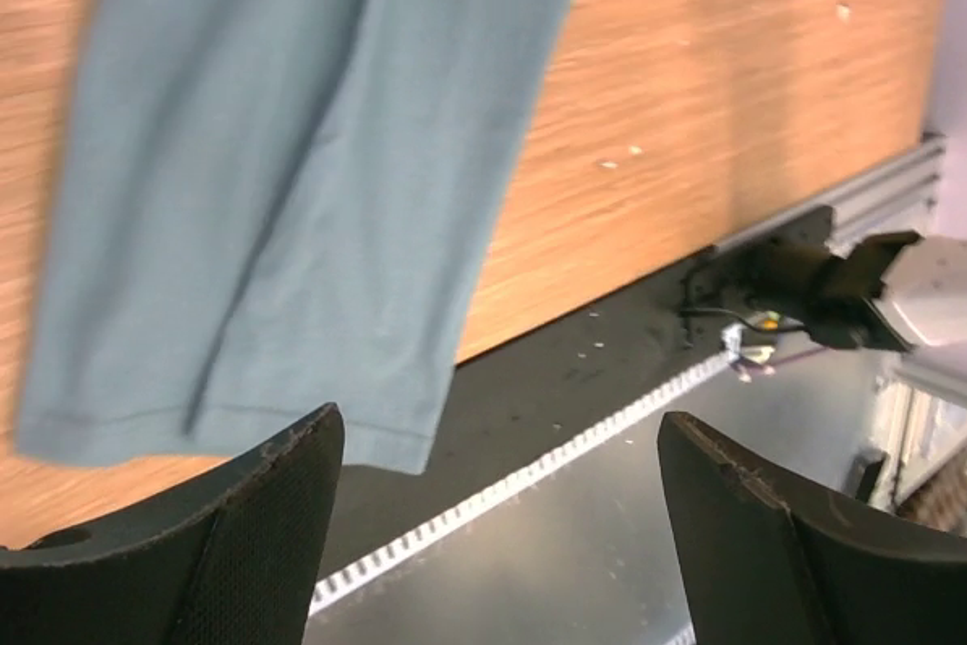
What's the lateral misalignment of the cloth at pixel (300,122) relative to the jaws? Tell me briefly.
Looks like 10.5 cm left.
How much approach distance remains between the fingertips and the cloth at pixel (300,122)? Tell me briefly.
20.8 cm or so.
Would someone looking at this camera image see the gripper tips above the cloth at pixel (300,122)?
No.
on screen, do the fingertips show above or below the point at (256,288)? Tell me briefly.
The fingertips appear below the point at (256,288) in the picture.
